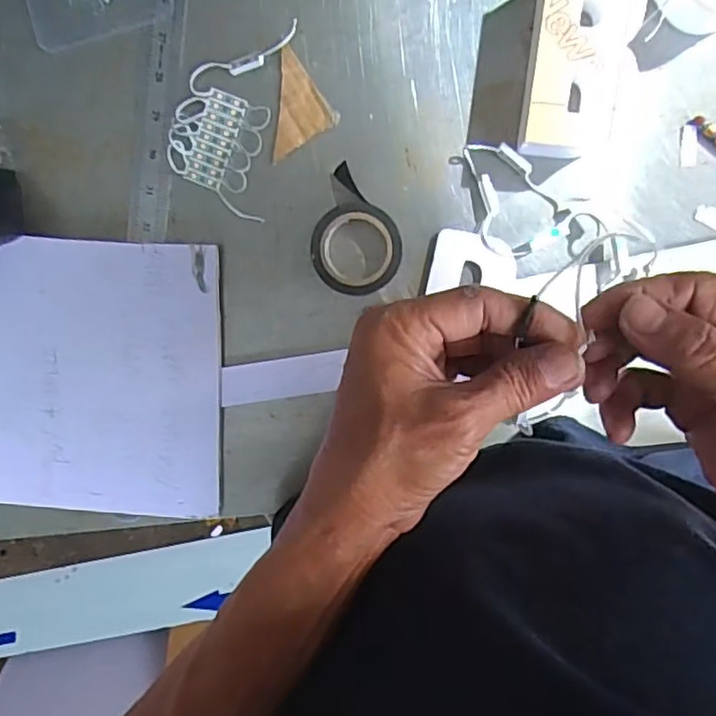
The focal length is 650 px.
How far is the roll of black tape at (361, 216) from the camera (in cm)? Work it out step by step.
Endpoints: (345, 160), (345, 294)
True size ≈ 9.1 cm
Apparent size = 294 − 160 = 134 px
Distance = focal length × true size / apparent size = 650 × 9.1 / 134 = 44.1 cm
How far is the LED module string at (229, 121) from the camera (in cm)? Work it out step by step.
Endpoints: (294, 18), (258, 223)
True size ≈ 14.0 cm
Apparent size = √((294 − 258)² + (223 − 18)²) = 208 px
Distance = focal length × true size / apparent size = 650 × 14.0 / 208 = 43.8 cm
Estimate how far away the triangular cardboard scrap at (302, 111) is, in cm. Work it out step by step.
Endpoints: (287, 45), (287, 156)
True size ≈ 7.5 cm
Apparent size = 156 − 45 = 111 px
Distance = focal length × true size / apparent size = 650 × 7.5 / 111 = 43.9 cm
